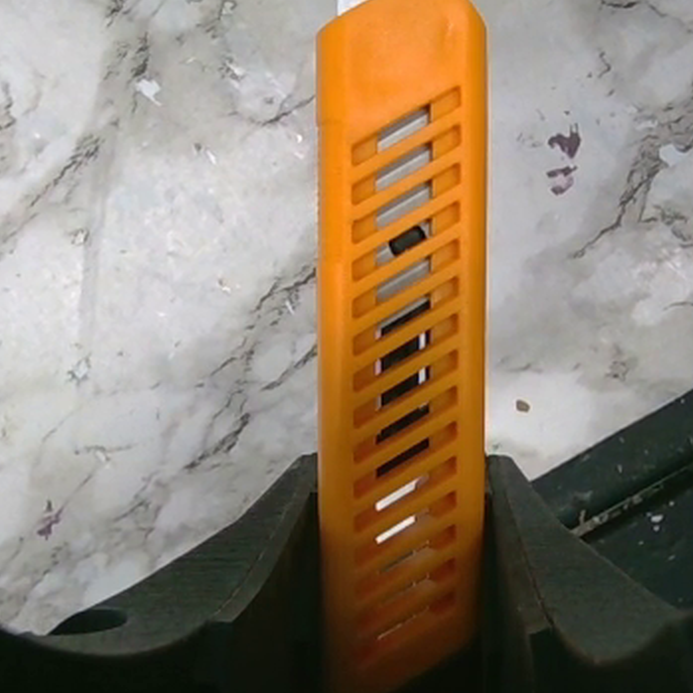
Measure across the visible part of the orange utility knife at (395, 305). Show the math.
Actual span ≈ 2.2 cm
Endpoints: (320, 305), (485, 305)
Span in pixels = 485 − 320 = 165 px
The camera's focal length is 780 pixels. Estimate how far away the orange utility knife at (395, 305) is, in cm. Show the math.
Distance from the camera = focal length × actual span ÷ span in pixels = 780 × 2.2 ÷ 165 = 10.4 cm
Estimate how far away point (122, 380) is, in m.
0.264
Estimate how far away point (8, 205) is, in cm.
25.1
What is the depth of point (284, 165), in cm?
24.8
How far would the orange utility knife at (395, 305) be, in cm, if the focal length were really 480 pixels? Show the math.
Distance from the camera = focal length × actual span ÷ span in pixels = 480 × 2.2 ÷ 165 = 6.4 cm
